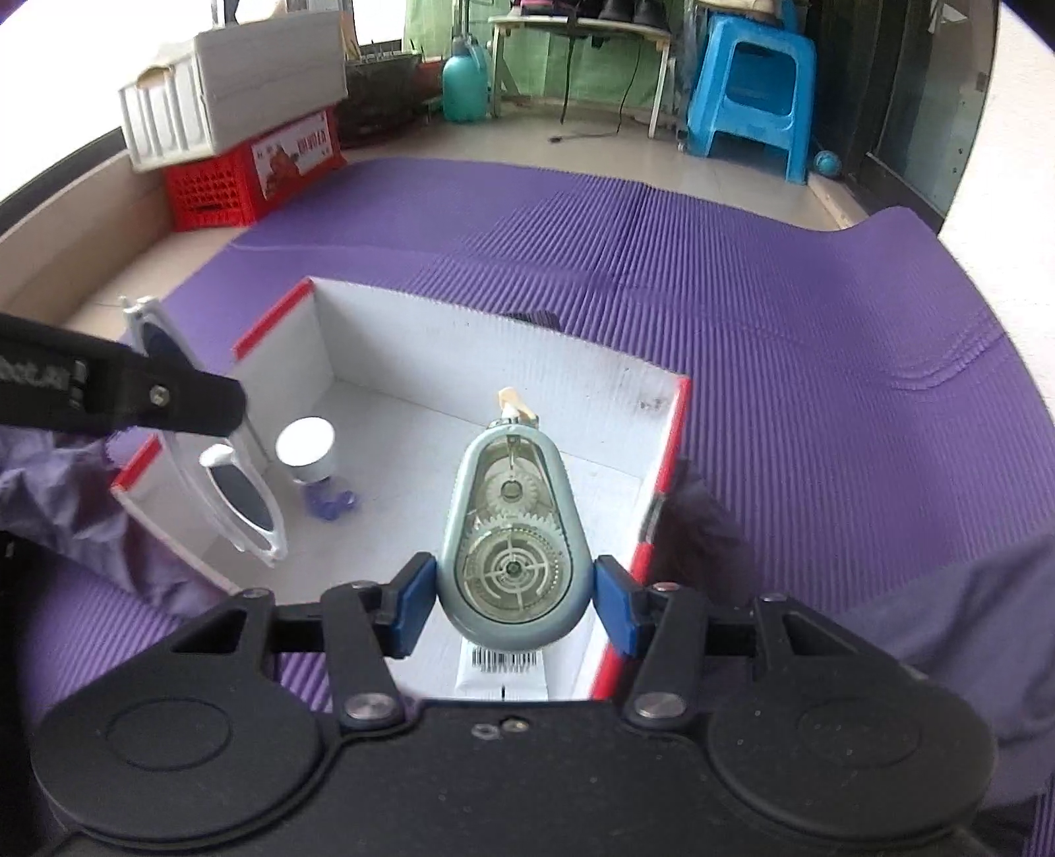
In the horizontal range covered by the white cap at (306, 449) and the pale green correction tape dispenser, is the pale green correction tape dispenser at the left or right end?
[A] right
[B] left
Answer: A
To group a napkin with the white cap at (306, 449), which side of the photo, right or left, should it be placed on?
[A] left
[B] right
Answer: A
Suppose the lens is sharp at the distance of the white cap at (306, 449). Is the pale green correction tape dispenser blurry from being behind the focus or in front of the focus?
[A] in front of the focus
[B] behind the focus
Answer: A
